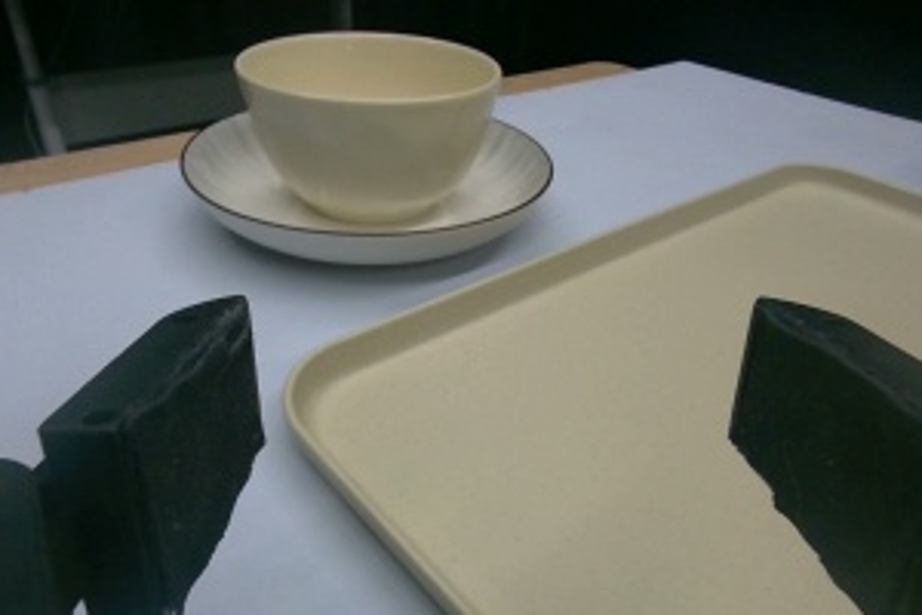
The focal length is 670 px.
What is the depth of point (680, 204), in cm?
33.9
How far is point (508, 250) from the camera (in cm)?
32.0
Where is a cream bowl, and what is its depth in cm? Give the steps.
Position in the image: (345, 142)
Edges: (253, 126), (487, 126)
Apparent size = 487 - 253 = 234 px
Real size ≈ 10.1 cm
Depth = focal length * real size / apparent size = 670 * 10.1 / 234 = 28.9 cm
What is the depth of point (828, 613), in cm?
16.9
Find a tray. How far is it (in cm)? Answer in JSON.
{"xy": [508, 422], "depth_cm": 21.9}
